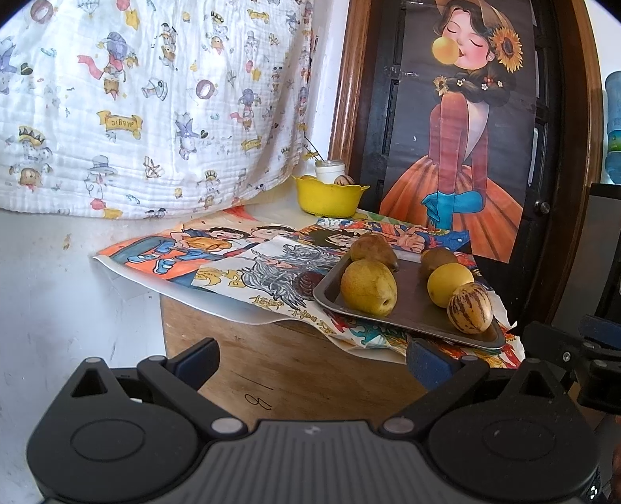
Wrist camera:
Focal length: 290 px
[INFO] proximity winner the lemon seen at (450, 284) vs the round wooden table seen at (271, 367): lemon
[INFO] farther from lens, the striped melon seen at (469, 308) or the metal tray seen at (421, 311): metal tray
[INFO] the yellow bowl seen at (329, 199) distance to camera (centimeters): 74.5
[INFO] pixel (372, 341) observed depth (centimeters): 23.0
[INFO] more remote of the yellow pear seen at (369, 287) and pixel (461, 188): pixel (461, 188)
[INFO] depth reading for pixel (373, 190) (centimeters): 111.4
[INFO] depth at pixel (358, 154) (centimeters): 102.0
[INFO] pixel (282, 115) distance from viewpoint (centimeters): 67.1
